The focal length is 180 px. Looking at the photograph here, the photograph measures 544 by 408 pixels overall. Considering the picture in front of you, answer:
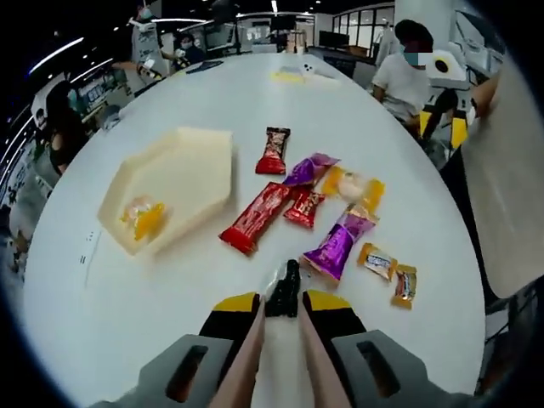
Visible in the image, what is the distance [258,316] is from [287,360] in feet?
0.246

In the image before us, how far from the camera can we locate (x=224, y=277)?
14.9 cm

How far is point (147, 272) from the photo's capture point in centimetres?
14.7

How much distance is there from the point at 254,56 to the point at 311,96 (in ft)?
3.570

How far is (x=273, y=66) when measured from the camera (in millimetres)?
640

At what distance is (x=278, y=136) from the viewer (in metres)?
0.249

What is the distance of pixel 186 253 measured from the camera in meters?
0.162

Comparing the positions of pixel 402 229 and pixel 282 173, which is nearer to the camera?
pixel 402 229

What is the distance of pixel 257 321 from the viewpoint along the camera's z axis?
0.072m

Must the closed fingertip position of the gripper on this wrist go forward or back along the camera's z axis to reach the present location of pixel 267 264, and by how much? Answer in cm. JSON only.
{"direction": "forward", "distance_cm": 3.0}

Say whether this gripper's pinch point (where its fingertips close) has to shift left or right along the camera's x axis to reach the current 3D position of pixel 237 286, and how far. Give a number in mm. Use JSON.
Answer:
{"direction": "left", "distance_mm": 32}

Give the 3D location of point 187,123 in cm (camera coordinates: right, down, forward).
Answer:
(-19.7, -18.8, 32.9)

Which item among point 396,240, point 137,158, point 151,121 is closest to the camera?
point 396,240

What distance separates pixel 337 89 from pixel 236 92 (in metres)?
0.291

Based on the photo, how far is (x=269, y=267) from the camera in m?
0.153

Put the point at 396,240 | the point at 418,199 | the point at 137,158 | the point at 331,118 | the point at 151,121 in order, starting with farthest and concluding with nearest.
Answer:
the point at 151,121, the point at 331,118, the point at 137,158, the point at 418,199, the point at 396,240

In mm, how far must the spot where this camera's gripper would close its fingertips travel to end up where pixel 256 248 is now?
45

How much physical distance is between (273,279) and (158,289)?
0.118 metres

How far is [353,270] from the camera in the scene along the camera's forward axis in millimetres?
146

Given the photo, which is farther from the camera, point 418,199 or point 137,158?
point 137,158

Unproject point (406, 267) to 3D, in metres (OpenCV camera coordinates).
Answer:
(0.130, 0.058, 0.139)

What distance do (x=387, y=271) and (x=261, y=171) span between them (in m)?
0.179

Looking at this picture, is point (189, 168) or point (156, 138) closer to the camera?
point (189, 168)

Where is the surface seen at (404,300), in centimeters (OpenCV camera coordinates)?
(12.0, 8.6, 12.2)

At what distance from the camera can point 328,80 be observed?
1.587ft

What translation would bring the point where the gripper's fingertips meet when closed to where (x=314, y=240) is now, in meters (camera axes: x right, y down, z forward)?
(0.038, -0.021, 0.042)

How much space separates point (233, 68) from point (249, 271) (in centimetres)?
97.4
